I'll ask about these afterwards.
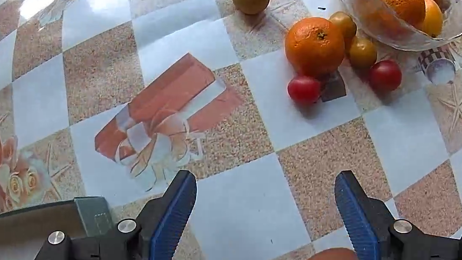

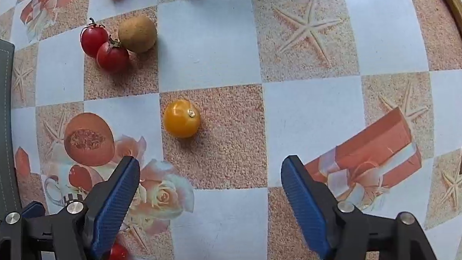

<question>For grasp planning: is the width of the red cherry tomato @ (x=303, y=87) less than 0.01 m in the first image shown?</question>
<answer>no</answer>
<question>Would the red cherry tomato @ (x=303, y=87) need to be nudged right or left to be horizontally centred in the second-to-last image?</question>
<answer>left</answer>
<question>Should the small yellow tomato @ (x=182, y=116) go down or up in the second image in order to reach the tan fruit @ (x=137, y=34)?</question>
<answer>up</answer>
